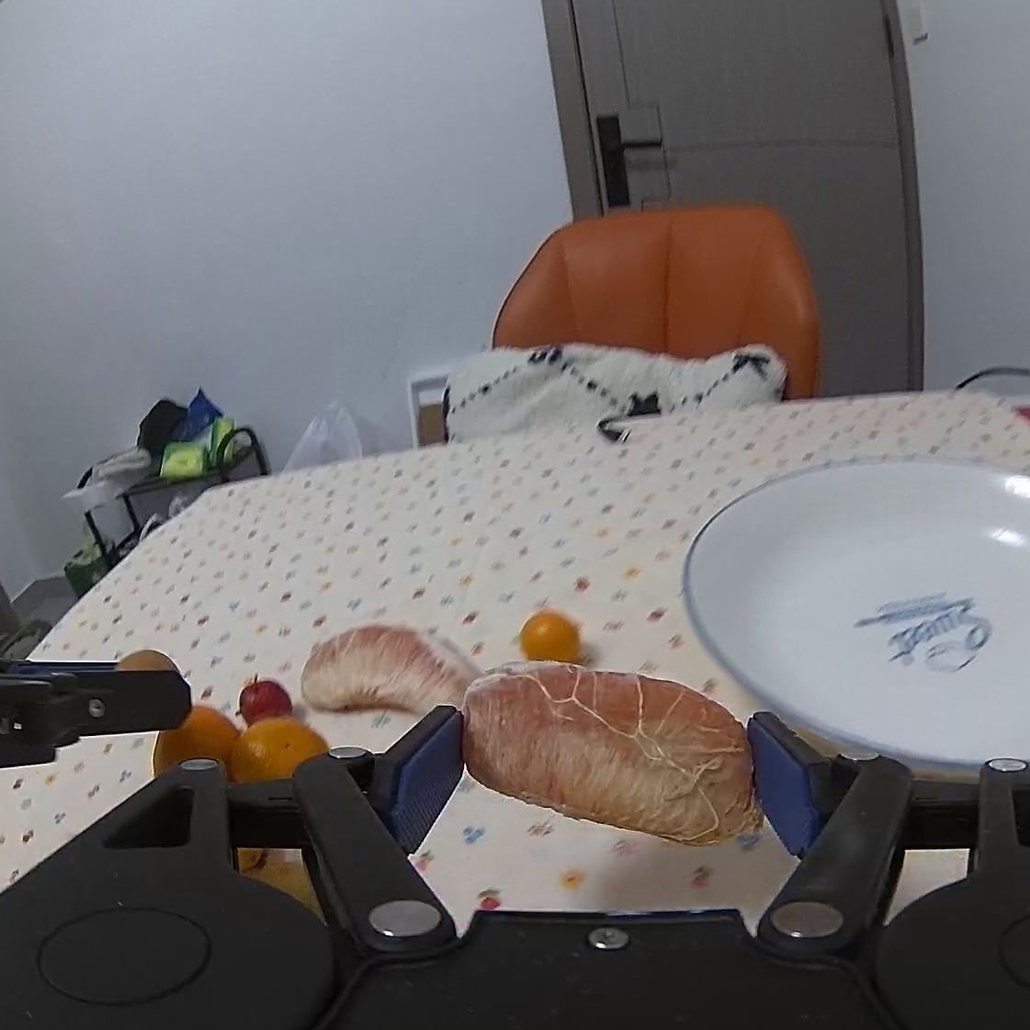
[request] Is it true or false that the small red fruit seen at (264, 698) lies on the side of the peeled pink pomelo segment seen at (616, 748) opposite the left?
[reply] False.
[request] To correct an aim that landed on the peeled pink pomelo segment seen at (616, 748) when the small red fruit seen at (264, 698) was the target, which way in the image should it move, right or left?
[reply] Left.
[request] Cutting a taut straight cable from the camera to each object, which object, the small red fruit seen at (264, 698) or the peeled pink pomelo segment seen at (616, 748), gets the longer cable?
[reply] The small red fruit.
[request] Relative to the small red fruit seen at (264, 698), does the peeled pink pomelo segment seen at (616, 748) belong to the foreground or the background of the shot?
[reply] The foreground.
